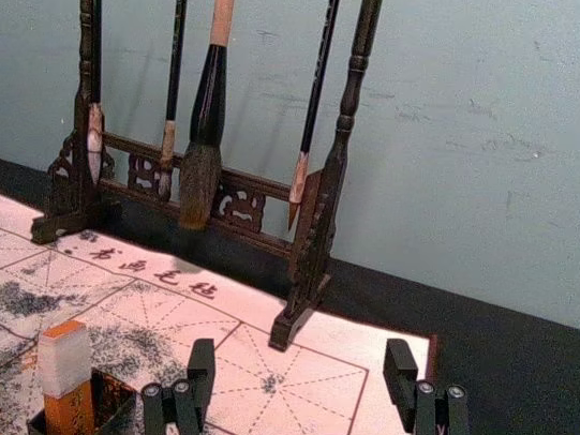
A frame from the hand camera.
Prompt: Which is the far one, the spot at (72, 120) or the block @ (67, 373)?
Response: The farther one is the spot at (72, 120).

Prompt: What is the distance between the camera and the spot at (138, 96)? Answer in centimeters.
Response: Looks like 50.8 cm.

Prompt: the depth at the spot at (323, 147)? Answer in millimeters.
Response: 451 mm from the camera.

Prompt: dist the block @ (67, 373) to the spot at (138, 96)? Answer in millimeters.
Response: Roughly 406 mm in a straight line.

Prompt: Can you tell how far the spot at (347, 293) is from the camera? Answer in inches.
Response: Around 16.0 in.

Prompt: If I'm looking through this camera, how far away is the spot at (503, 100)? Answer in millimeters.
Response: 386 mm, roughly.

